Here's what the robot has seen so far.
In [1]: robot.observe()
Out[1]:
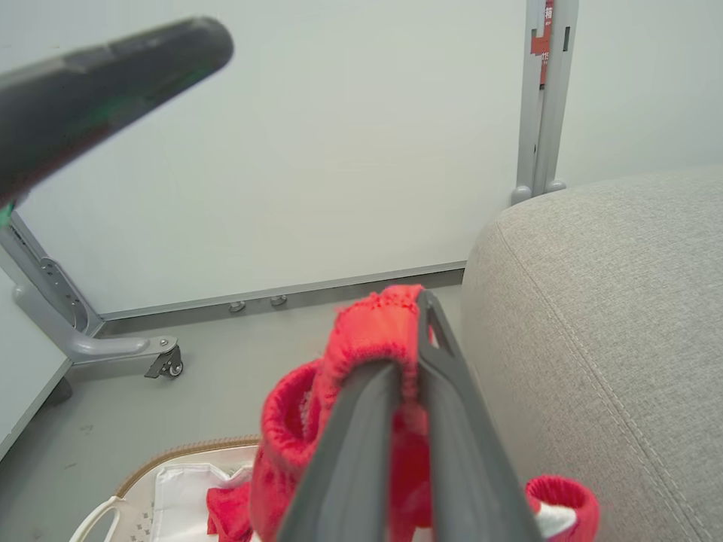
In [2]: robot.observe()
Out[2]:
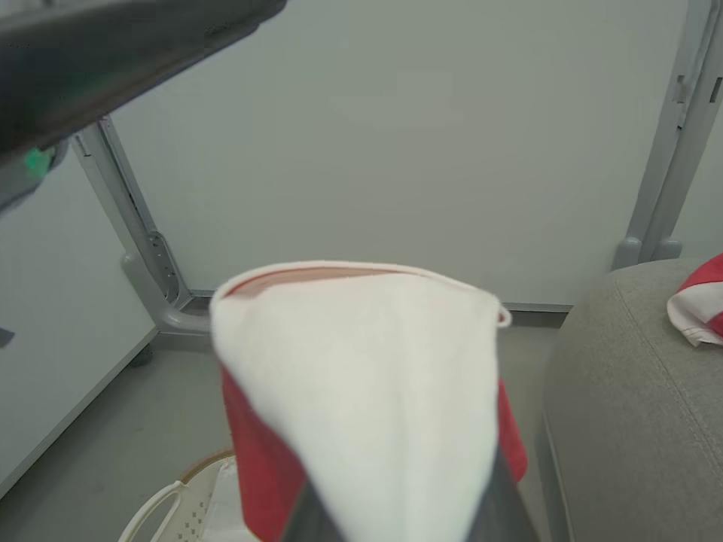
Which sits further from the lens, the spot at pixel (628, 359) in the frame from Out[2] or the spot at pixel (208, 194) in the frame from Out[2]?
The spot at pixel (208, 194) in the frame from Out[2].
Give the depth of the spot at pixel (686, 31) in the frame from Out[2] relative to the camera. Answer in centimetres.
45.1 centimetres.
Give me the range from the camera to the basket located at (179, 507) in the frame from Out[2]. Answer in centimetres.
43.7 centimetres.
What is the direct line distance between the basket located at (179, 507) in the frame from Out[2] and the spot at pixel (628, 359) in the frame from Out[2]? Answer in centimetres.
50.5 centimetres.
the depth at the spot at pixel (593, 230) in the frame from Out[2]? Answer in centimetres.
62.4 centimetres.
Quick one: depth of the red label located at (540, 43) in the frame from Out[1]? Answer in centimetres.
56.9 centimetres.
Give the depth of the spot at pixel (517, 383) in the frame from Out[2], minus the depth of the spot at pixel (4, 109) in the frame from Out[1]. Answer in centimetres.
59.9 centimetres.
